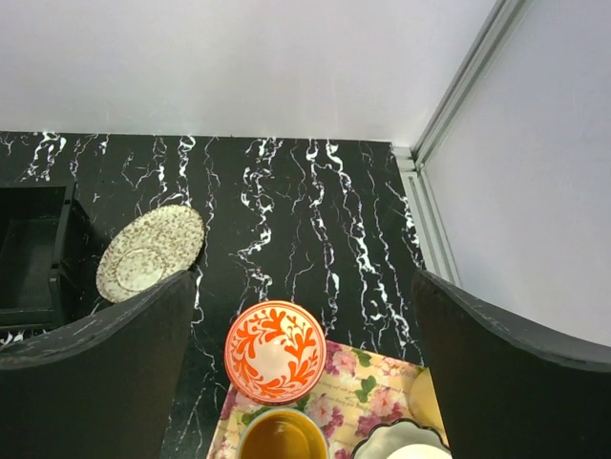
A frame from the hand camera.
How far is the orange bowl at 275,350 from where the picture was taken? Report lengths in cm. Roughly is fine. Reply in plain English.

I'd say 46 cm.

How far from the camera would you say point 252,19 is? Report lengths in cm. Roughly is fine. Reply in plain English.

I'd say 49 cm.

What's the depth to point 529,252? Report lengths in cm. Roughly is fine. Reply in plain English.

I'd say 48 cm.

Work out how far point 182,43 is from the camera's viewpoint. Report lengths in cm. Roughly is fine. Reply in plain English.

Estimated at 51 cm.

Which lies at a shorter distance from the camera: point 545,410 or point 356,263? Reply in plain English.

The nearer one is point 545,410.

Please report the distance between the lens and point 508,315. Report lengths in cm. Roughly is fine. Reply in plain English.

The camera is 10 cm from point 508,315.

